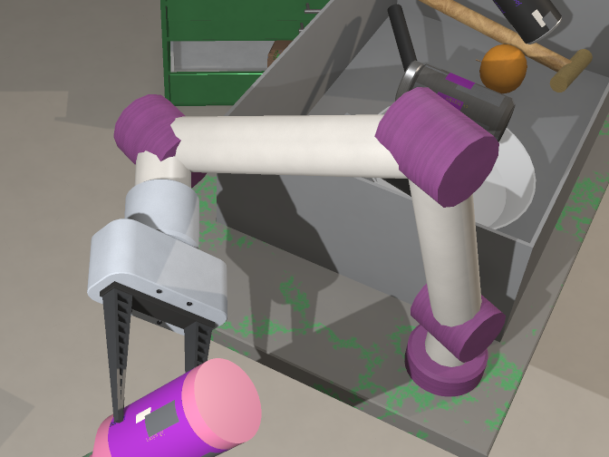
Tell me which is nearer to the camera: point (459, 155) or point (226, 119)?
point (459, 155)

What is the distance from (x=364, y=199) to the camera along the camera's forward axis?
1.146m

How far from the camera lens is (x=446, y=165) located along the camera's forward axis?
2.572ft

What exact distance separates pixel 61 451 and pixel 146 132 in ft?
3.728

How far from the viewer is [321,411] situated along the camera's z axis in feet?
6.621

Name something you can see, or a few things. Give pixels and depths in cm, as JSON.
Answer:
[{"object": "hammer", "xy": [515, 40], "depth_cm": 151.3}]

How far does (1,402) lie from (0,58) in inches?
45.78

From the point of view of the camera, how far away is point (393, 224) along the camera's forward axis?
115.1cm

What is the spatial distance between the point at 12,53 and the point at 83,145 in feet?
1.505

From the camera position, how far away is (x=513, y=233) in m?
1.321

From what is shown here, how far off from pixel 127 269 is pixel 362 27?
82.9 centimetres

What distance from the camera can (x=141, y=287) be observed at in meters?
0.857

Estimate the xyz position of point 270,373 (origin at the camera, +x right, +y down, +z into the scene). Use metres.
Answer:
(-0.072, 0.306, 2.075)

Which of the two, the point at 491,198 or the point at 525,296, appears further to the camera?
the point at 491,198

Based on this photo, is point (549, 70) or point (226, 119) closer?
point (226, 119)

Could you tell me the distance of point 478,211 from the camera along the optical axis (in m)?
1.332

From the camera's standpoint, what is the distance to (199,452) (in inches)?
29.71

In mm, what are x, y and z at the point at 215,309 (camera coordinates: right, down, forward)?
(-82, 74, 895)
